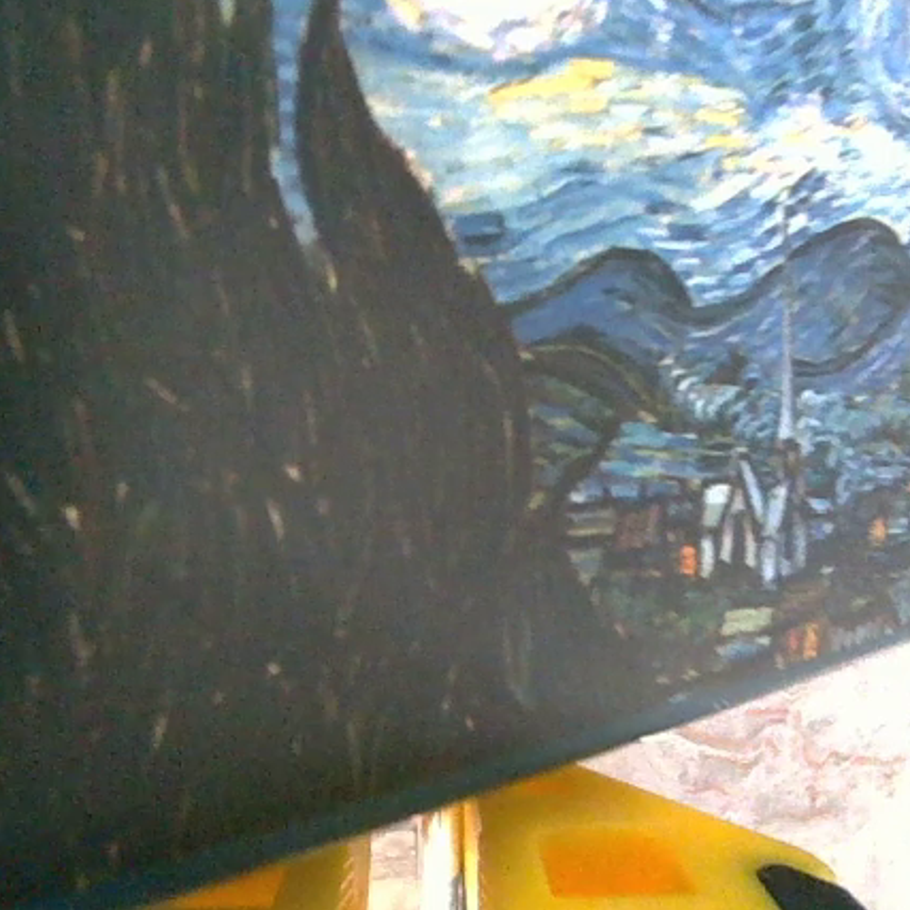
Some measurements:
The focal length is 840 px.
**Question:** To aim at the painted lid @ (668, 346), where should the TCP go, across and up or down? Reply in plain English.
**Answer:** To face the painted lid @ (668, 346) head-on, the hand should translate 2.2 cm right and 5.0 cm up.

